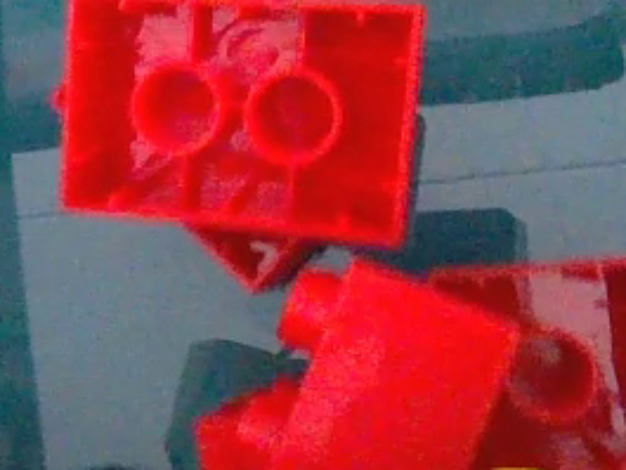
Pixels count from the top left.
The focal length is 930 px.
proximity winner pixel [421, 258] vs pixel [405, 445]:
pixel [405, 445]
pixel [135, 83] depth estimate (metres):
0.128
Euclidean pixel [135, 83]–pixel [421, 242] (metres):
0.061
sensor-to-pixel [272, 343] distance (metres):
0.167
